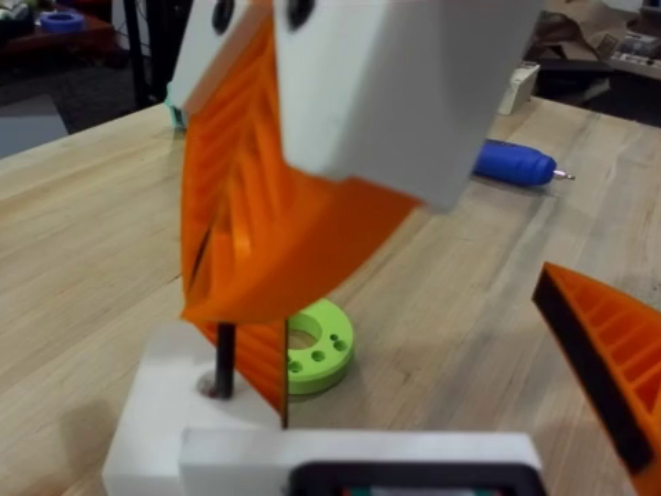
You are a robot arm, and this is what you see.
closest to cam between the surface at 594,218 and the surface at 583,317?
the surface at 583,317
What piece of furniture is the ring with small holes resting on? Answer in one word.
Table
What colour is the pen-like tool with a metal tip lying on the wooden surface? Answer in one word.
Blue
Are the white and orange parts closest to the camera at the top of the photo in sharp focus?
No, they look blurry.
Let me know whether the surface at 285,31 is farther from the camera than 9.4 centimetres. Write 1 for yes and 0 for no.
0
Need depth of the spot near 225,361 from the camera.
roughly 9.9 centimetres
